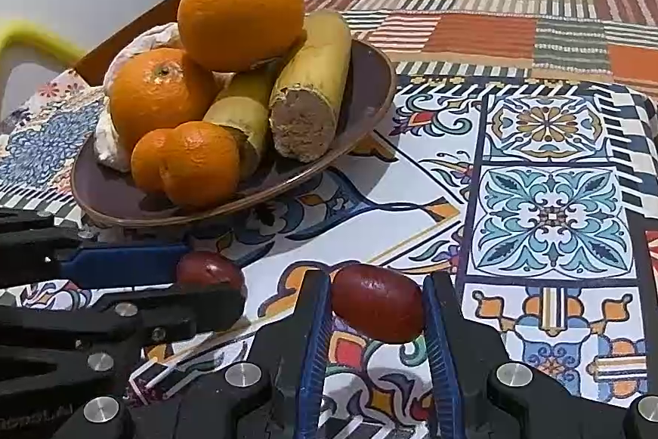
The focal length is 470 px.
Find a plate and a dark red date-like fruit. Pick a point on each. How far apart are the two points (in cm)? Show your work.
Plate: pixel (106, 193), depth ≈ 22.1 cm
Dark red date-like fruit: pixel (378, 301), depth ≈ 11.3 cm
Offset in the image plane ≈ 14.5 cm
Depth offset = 22.1 - 11.3 = 10.8 cm
Total distance = √(offset in the image plane² + depth offset²) = √(14.5² + 10.8²) = 18.1 cm
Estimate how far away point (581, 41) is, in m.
0.700
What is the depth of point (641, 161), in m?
0.194
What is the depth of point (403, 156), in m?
0.231
